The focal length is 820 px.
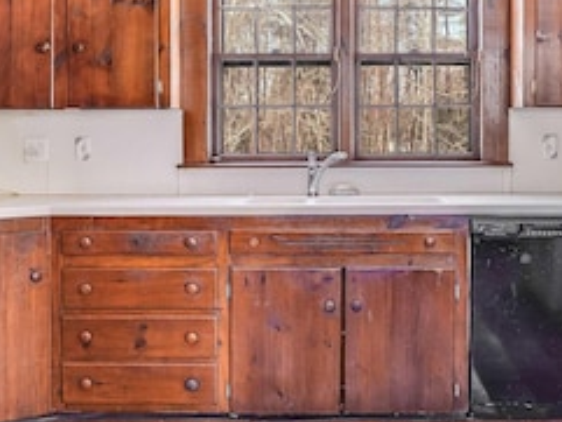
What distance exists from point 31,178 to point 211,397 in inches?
58.8

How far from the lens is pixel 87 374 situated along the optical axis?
3549 millimetres

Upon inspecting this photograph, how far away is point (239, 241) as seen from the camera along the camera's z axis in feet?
11.4

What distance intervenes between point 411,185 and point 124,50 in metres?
1.52

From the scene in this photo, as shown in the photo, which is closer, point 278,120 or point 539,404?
point 539,404

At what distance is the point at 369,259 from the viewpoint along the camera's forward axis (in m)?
3.45

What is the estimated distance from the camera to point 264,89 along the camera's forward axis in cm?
414

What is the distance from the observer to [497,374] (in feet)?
11.3

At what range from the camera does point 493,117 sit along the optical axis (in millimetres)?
4057

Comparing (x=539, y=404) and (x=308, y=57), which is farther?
(x=308, y=57)

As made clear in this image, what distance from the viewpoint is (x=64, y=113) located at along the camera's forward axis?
4.13m

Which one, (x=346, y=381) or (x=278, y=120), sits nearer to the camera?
(x=346, y=381)

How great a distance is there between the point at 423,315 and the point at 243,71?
1.56 metres

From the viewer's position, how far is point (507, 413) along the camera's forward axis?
344 centimetres

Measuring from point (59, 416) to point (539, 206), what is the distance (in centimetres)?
221

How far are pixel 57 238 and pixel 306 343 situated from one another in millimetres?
1143

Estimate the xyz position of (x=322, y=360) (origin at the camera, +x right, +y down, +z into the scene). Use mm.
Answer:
(183, 624, 3475)

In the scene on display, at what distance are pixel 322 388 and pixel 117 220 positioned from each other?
1117 mm

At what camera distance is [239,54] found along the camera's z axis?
413cm

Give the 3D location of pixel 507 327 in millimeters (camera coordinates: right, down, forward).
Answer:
(959, 490, 3428)

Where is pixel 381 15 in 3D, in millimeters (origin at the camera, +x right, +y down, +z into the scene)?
(513, -995, 4086)
